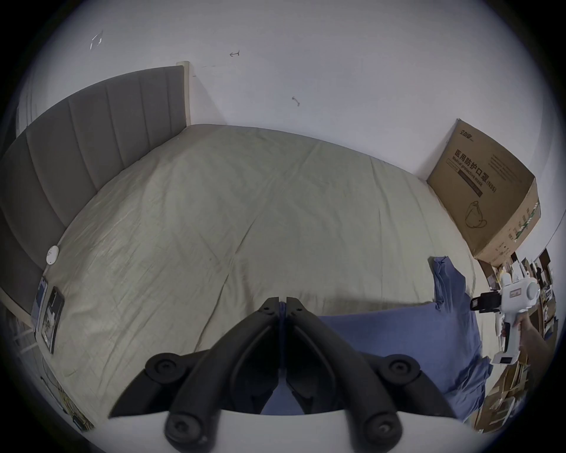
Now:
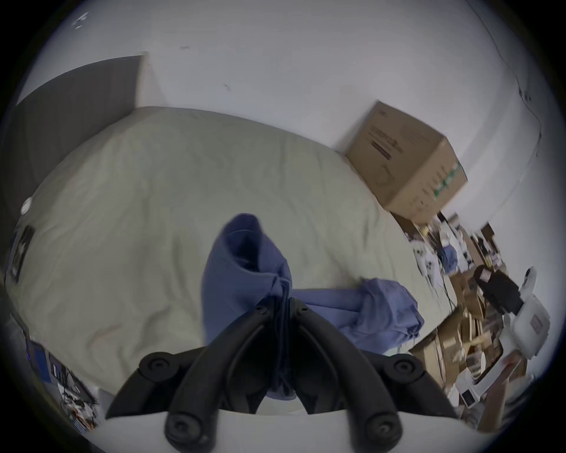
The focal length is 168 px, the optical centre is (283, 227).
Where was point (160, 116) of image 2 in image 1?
[219, 138]
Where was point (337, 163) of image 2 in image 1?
[428, 198]
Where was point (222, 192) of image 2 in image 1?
[339, 284]
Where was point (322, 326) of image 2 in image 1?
on the gripper
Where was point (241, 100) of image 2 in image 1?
[315, 117]
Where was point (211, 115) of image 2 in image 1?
[282, 136]
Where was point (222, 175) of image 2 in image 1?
[332, 249]
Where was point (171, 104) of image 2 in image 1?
[229, 122]
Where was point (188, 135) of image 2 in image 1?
[264, 169]
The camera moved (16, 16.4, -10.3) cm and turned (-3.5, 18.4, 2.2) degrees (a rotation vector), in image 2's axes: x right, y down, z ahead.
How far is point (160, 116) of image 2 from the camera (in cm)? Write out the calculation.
In image 1: (219, 138)
Lens distortion: too large to triangulate
Depth ≈ 57.0 cm
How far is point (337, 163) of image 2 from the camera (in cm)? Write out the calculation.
In image 1: (428, 198)
Lens distortion: too large to triangulate
Depth ≈ 89.7 cm
